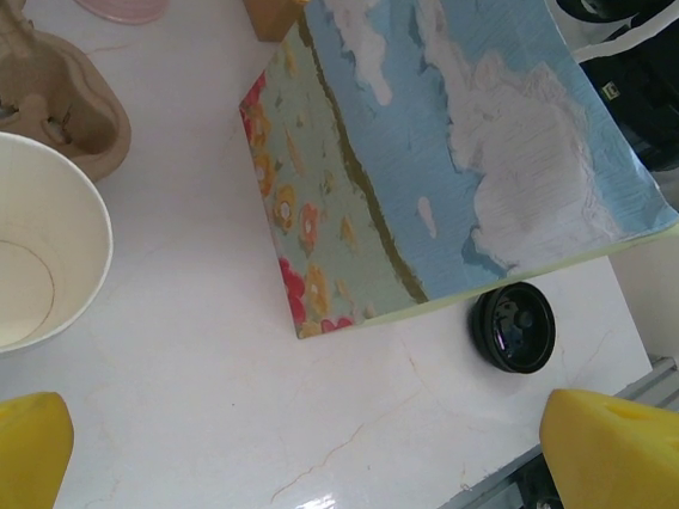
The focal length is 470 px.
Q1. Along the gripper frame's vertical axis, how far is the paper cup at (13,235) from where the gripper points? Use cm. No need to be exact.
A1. Down: 4 centimeters

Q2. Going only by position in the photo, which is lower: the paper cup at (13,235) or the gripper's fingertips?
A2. The gripper's fingertips

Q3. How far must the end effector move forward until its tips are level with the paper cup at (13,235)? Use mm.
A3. 164 millimeters

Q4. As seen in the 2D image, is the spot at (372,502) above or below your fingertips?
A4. Below

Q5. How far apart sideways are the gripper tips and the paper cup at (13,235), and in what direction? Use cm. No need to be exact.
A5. Left: 16 centimeters

